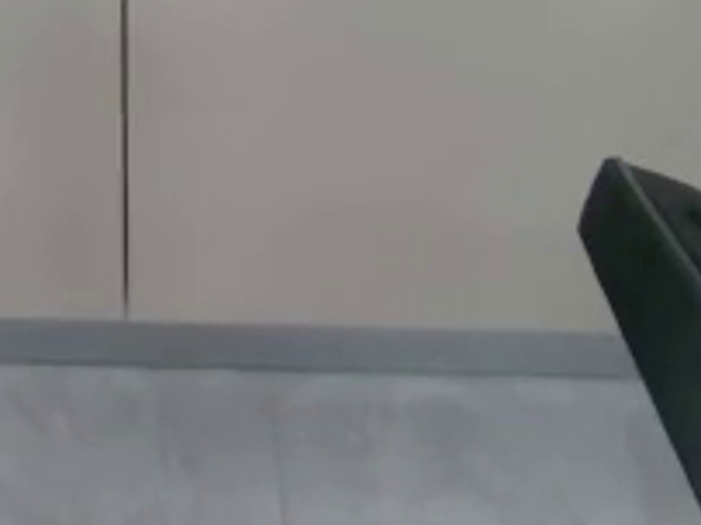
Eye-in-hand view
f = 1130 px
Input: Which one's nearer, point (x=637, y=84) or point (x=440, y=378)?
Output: point (x=637, y=84)
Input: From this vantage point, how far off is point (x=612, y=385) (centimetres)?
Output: 106.1 centimeters
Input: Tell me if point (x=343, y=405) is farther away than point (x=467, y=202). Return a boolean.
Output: true
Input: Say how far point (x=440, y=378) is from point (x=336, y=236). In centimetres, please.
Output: 24.2 centimeters
